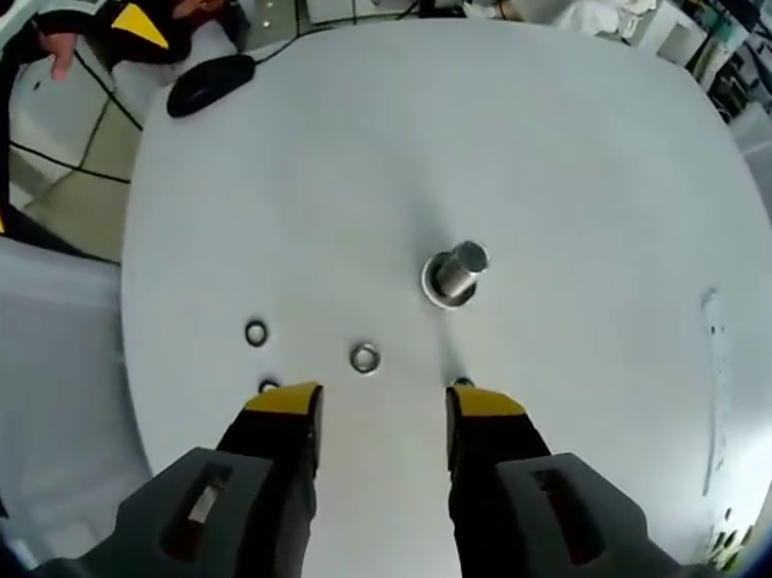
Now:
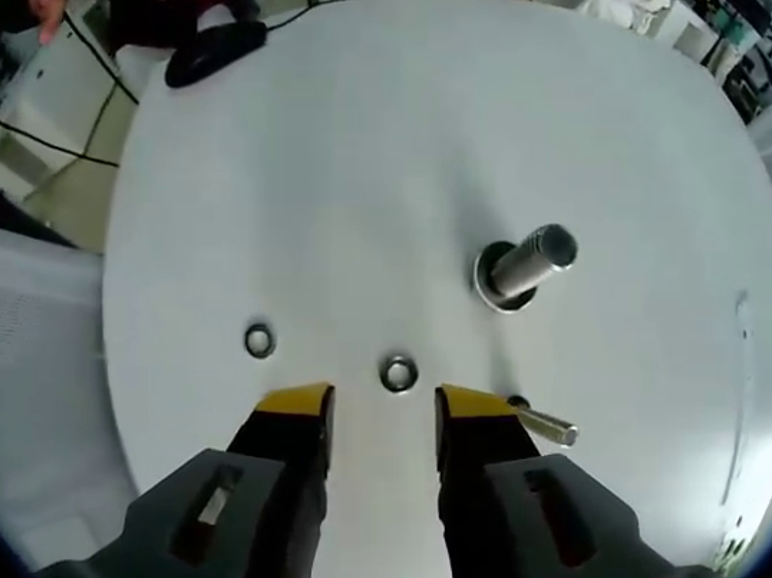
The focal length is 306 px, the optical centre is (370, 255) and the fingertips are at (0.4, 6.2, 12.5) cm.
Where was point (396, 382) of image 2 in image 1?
[362, 365]
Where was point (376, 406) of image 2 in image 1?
[349, 385]
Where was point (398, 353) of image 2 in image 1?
[366, 341]
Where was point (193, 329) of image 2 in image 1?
[201, 326]
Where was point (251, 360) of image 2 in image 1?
[250, 349]
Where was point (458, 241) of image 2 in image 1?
[413, 251]
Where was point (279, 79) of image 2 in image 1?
[267, 111]
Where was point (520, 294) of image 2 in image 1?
[461, 293]
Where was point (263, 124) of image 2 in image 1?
[254, 154]
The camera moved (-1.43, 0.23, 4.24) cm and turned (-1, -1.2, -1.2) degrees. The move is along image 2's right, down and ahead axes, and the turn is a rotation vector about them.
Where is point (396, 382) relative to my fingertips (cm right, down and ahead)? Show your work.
Match in image 1: (362, 365)
Lens distortion: too large to triangulate
Estimated depth: about 14.2 cm
Right of the camera: about 1.3 cm
Down from the camera: about 6.3 cm
Offset = (right, down, depth) - fingertips = (1.3, 6.3, 14.2) - (0.4, 6.2, 12.5) = (0.9, 0.1, 1.7) cm
Between the fingers? no
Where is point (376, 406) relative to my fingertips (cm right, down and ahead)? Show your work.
Match in image 1: (349, 385)
Lens distortion: too large to triangulate
Estimated depth: about 13.9 cm
Right of the camera: about 0.3 cm
Down from the camera: about 7.5 cm
Offset = (right, down, depth) - fingertips = (0.3, 7.5, 13.9) - (0.4, 6.2, 12.5) = (-0.1, 1.3, 1.4) cm
Between the fingers? maybe
